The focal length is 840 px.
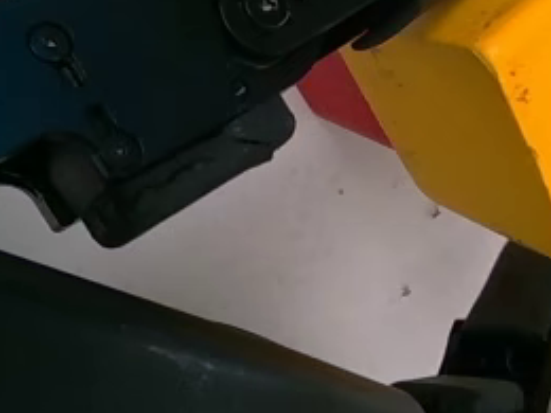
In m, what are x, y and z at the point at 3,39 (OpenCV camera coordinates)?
(-0.024, -0.015, 0.076)

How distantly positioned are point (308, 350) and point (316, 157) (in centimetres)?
5.7

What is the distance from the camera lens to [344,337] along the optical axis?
9.56 inches

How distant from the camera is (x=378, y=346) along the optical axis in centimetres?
25.0

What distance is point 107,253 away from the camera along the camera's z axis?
202mm

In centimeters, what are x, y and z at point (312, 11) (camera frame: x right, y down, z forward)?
(0.4, -2.1, 8.9)

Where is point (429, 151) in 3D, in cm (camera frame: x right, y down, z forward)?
(2.6, -0.9, 14.1)

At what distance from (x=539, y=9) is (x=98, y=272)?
0.131 meters

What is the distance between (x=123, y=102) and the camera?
0.267 feet

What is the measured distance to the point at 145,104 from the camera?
82mm

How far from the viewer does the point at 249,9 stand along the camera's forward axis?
0.281 feet

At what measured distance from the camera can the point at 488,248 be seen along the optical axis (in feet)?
0.843

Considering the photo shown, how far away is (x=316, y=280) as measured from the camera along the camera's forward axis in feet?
0.760

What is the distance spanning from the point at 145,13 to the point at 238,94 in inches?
0.49

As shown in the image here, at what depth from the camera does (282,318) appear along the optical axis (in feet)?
0.757

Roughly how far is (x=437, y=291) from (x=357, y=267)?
33 mm
